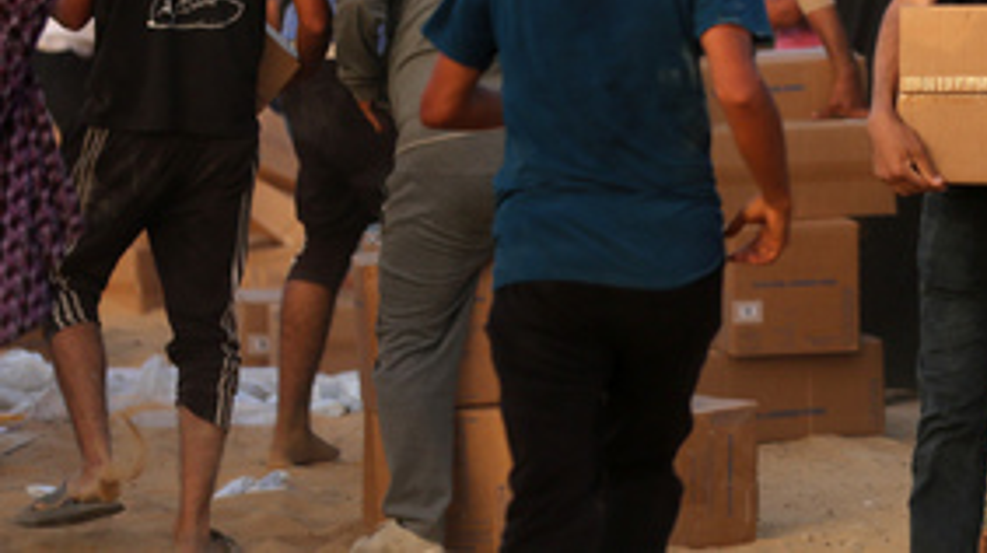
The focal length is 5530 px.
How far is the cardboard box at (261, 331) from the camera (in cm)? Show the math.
Opposite edges: (259, 288), (256, 366)
True size ≈ 25.1 cm
Size in the image = √((259 - 256)² + (366 - 288)²) = 78 px
Distance = focal length × true size / size in the image = 5530 × 25.1 / 78 = 1779.5 cm
